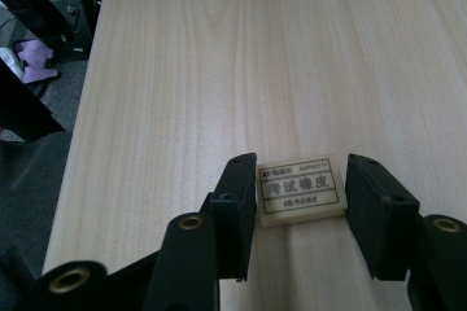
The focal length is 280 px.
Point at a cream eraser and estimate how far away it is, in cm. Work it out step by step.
Location: (299, 184)
Edge pixels: (295, 159), (304, 221)
Size in the image = sqrt((304 - 295)^2 + (221 - 159)^2) = 63 px
Physical size ≈ 2.3 cm
Depth = focal length * physical size / size in the image = 280 * 2.3 / 63 = 10.2 cm
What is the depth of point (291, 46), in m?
0.15
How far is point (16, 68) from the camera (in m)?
0.97
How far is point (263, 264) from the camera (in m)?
0.11
